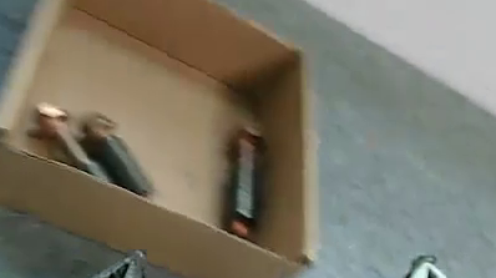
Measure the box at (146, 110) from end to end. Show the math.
Real span ≈ 15.5 cm
Opposite edges: (16, 58), (315, 178)
Span in the image = √((315 - 16)² + (178 - 58)²) = 322 px
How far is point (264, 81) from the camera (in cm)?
36.3
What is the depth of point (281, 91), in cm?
35.1
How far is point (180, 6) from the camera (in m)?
0.329
